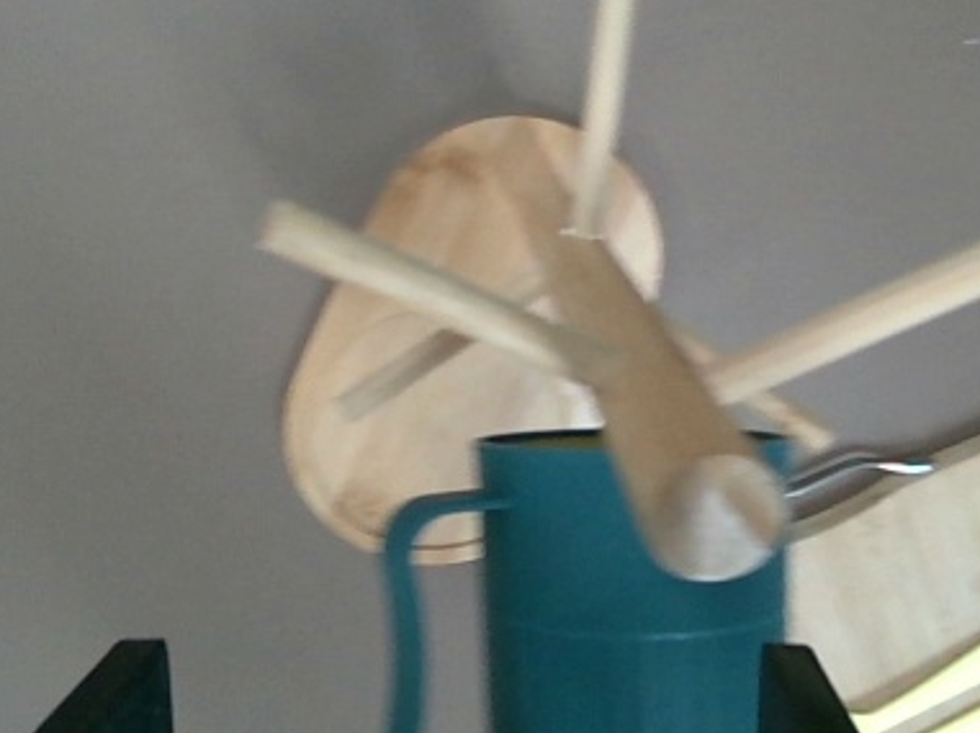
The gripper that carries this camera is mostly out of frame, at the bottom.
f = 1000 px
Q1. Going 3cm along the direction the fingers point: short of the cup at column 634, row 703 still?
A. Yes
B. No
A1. A

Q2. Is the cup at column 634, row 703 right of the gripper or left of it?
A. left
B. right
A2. B

